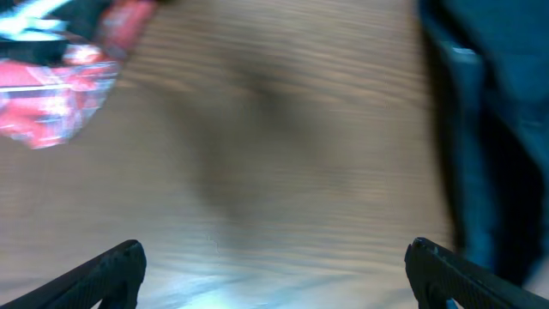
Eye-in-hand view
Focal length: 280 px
how much do we shift the wrist sideways to center the fingers on the navy garment located at [497, 102]
a. left 11 inches
b. right 11 inches

b. right 11 inches

I want to know how far the navy garment located at [497, 102] is from the camera.
a. 21 inches
b. 13 inches

b. 13 inches

